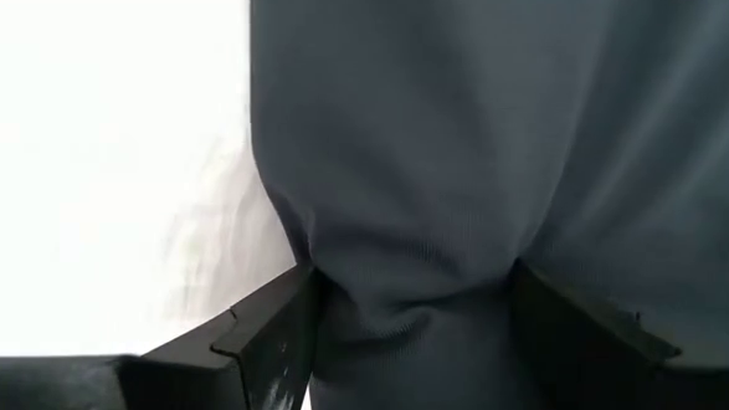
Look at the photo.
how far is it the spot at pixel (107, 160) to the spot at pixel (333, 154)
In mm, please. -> about 51 millimetres
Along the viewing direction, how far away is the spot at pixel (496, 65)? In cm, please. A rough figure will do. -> about 10 centimetres
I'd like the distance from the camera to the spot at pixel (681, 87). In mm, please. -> about 101 millimetres
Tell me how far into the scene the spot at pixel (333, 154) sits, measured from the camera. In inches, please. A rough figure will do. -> about 4 inches
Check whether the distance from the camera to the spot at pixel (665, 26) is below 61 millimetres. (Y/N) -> N
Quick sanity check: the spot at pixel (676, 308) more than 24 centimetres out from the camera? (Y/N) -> N
